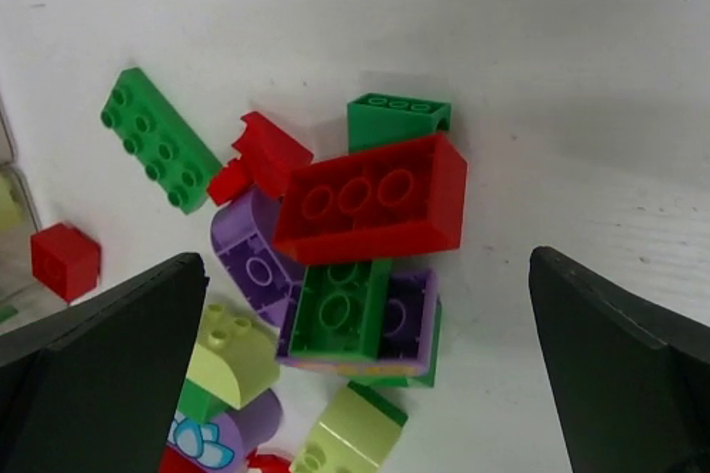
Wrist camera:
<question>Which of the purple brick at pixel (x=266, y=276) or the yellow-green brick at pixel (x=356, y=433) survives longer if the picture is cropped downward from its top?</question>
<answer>The yellow-green brick</answer>
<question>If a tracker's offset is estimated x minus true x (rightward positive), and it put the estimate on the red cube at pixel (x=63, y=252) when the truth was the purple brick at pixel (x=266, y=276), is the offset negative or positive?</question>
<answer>Negative</answer>
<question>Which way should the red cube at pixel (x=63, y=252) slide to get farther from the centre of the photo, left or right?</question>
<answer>Left</answer>
